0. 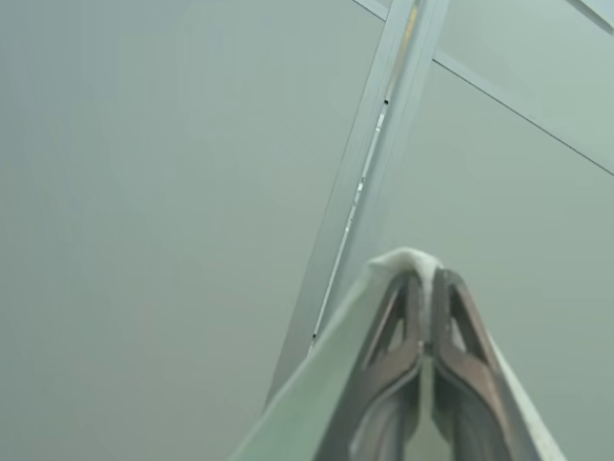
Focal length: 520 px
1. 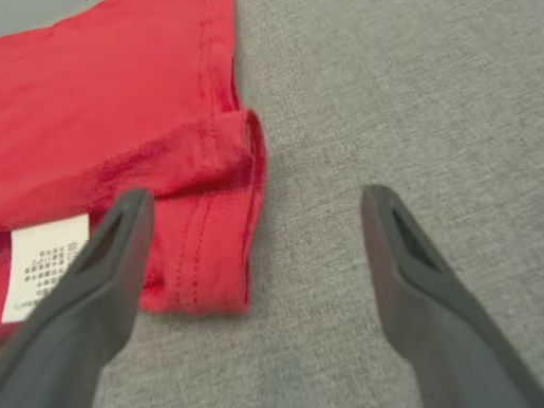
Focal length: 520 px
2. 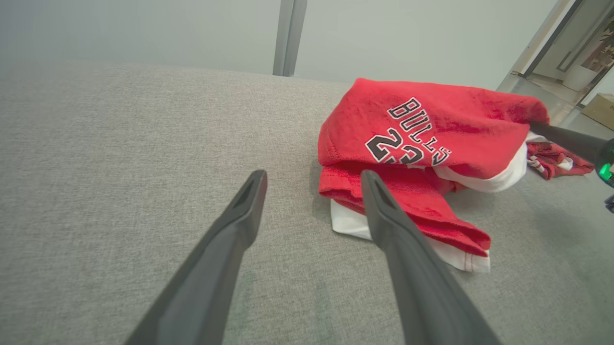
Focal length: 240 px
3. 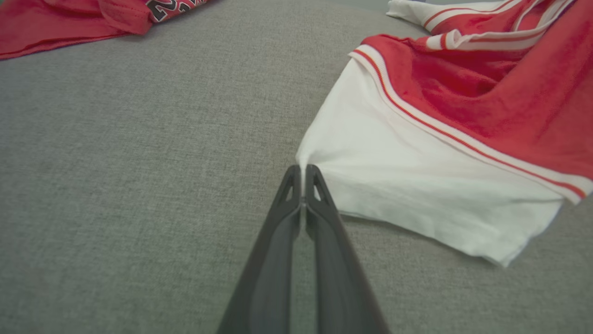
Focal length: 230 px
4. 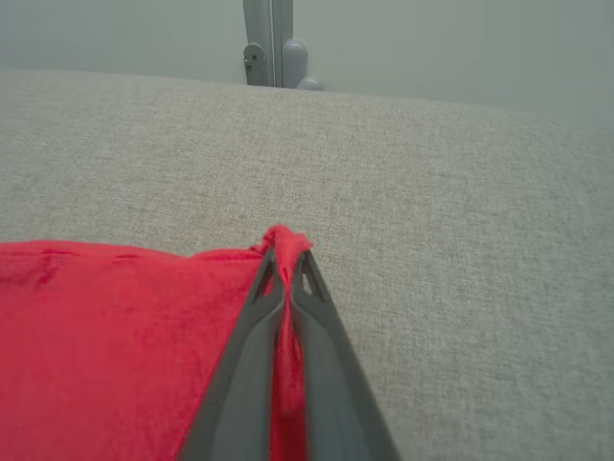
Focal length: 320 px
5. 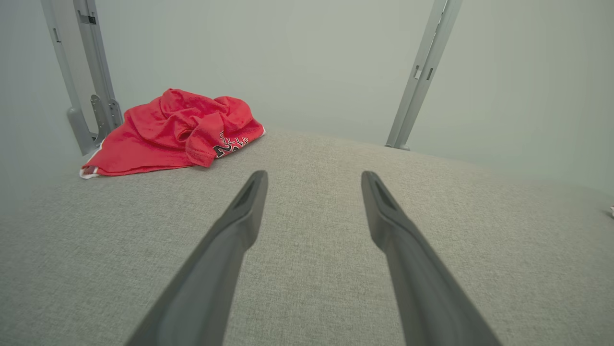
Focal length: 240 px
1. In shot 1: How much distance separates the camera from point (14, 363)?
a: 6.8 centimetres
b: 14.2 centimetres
a
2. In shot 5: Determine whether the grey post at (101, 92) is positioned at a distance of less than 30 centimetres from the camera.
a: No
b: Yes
a
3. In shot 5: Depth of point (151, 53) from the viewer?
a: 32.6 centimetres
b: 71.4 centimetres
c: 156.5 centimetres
b
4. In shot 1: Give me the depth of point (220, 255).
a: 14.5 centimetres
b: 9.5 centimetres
a
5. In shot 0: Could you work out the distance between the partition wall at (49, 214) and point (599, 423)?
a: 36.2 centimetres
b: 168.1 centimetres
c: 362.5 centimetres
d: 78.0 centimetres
d
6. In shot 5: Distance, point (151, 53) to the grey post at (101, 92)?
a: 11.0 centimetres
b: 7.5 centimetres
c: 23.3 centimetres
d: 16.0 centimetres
c
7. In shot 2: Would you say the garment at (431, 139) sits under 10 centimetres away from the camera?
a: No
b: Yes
a
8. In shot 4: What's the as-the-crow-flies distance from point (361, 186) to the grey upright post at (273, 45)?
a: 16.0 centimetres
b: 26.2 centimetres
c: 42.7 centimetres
c
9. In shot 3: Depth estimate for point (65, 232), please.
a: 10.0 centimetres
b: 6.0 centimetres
a
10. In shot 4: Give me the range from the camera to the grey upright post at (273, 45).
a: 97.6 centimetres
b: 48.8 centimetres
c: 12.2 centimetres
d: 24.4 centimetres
b
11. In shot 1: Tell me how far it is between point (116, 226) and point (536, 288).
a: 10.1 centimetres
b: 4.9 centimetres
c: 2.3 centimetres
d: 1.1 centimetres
a
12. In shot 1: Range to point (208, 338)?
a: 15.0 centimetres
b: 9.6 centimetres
a
